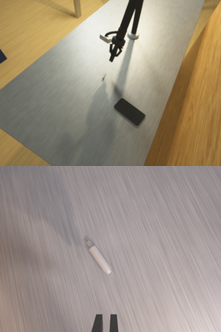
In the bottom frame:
how much distance between gripper fingers and the plug
(Unit: cm)
8.9

